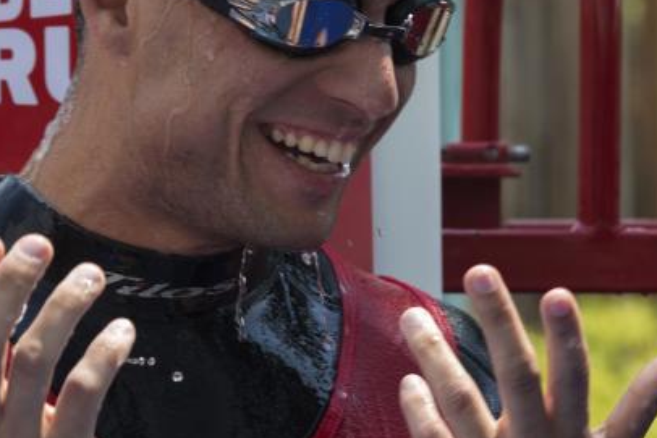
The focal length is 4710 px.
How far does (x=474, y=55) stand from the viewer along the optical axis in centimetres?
597

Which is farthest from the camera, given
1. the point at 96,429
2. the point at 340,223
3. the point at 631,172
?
the point at 631,172

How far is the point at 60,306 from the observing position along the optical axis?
287cm

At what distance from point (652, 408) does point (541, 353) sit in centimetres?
802

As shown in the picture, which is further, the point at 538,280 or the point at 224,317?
the point at 538,280

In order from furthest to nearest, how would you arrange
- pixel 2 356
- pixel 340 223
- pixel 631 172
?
1. pixel 631 172
2. pixel 340 223
3. pixel 2 356

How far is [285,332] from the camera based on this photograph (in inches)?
148

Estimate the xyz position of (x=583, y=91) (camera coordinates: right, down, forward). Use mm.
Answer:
(282, -141, 5197)

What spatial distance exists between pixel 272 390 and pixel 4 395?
737 mm

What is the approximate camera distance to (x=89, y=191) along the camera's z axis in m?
3.61

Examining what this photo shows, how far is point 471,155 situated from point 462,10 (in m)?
1.49

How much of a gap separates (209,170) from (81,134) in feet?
0.57

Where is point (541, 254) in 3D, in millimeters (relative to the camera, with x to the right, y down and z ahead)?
(232, 39, 5131)

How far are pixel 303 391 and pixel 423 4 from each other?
0.34 metres

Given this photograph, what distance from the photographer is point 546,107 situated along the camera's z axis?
13.9 meters

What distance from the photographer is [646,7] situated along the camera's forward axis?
13882 mm

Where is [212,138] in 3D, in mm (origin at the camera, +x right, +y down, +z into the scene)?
(-85, -59, 3462)

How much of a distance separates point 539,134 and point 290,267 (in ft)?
32.8

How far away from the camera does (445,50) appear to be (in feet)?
20.4

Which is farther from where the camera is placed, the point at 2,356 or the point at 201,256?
the point at 201,256

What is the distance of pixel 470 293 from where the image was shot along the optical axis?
3.10 metres

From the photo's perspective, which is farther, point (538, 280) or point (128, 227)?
point (538, 280)

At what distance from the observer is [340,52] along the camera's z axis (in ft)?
11.4
